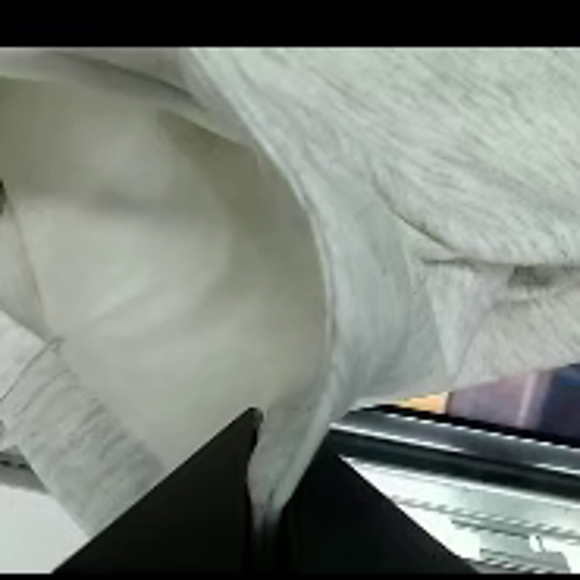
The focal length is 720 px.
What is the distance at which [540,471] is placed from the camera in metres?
0.321

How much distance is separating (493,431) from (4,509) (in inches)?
9.97

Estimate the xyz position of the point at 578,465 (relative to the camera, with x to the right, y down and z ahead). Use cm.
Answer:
(12.7, 7.8, 31.8)

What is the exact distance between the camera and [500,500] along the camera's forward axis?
0.325 meters

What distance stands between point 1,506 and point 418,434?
0.222 meters

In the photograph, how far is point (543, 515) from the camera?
324 millimetres

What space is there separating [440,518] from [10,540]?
22.6cm

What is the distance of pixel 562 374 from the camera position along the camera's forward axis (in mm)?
309

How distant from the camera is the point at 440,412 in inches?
12.68

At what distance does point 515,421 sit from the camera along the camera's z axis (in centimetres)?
31.9

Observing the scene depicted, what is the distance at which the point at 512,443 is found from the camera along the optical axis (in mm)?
320

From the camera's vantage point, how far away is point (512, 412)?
31.8cm

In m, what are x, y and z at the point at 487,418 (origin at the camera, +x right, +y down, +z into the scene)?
(0.088, 0.058, 0.321)

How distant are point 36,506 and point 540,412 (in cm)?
25.5

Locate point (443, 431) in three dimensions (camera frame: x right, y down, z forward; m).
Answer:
(0.069, 0.064, 0.323)

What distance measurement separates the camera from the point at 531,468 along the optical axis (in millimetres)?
322
